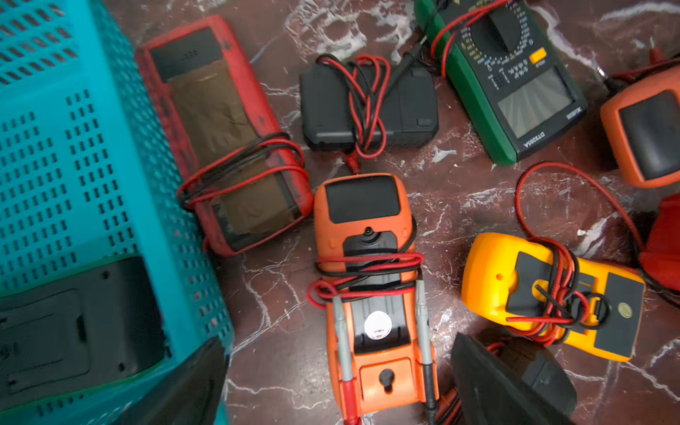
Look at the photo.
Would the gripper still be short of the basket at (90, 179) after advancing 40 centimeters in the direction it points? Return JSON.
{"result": false}

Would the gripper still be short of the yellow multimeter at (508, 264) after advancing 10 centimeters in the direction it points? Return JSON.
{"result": false}

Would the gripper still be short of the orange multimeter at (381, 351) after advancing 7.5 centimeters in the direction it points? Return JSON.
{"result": false}

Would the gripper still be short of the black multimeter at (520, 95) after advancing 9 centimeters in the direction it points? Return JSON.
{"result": true}

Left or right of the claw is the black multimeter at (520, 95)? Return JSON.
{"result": "right"}

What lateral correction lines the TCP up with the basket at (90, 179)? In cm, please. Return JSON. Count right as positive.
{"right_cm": -23.5}

